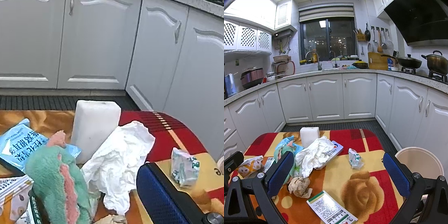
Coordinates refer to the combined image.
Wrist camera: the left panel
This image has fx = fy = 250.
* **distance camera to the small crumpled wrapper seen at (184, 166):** 35.5 cm
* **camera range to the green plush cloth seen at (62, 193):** 22.3 cm
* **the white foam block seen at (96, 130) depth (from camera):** 33.2 cm
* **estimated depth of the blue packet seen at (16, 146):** 30.5 cm
